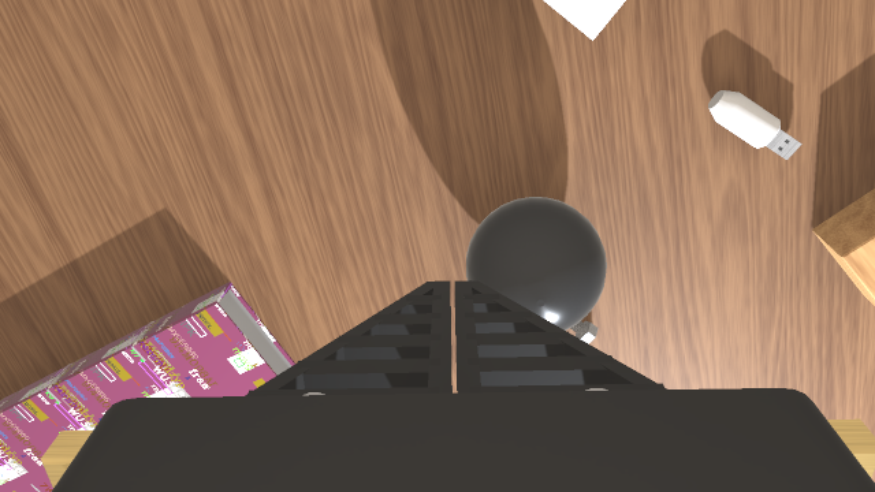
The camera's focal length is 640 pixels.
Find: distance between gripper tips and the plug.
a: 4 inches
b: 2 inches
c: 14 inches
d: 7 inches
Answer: d
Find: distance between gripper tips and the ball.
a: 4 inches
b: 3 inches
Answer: a
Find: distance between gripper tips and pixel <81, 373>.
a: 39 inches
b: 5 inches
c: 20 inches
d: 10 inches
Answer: d
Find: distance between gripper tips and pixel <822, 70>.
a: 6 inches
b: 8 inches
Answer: b
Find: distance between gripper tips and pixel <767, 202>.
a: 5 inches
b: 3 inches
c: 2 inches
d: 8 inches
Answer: d
